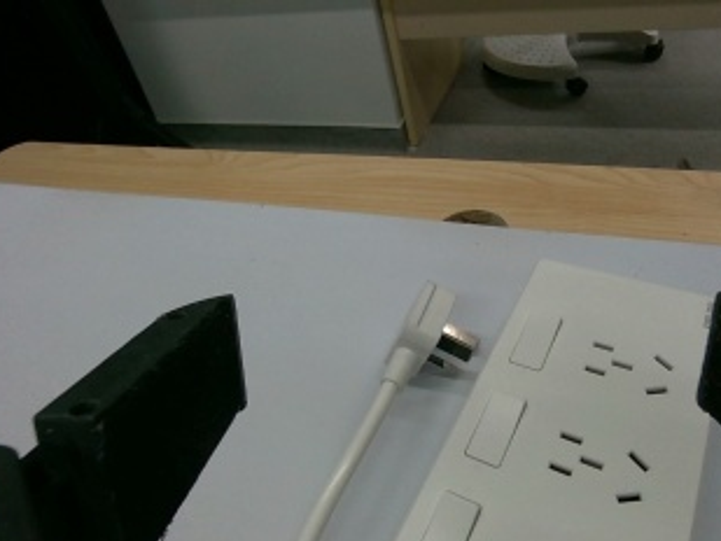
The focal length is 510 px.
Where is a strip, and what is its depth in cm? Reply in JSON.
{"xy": [586, 430], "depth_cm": 18.6}
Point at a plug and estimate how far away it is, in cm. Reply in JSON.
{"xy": [439, 327], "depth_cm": 22.2}
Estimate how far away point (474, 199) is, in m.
0.369
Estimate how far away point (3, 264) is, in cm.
36.4
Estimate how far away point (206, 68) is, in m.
1.543
